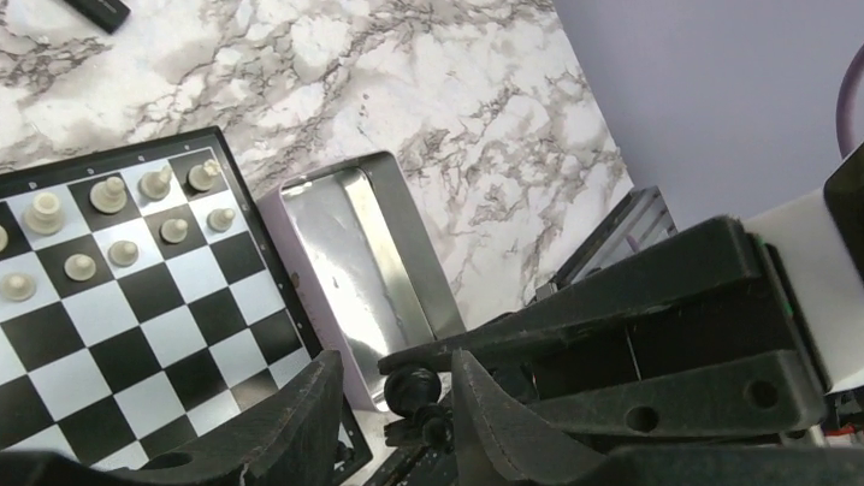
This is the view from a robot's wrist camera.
Question: what's the forward distance to the board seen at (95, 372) from the fingertips along the approach axis
Answer: 0.085 meters

Question: Which way should I jog the tool to line it up with the board, left or right?
Answer: left

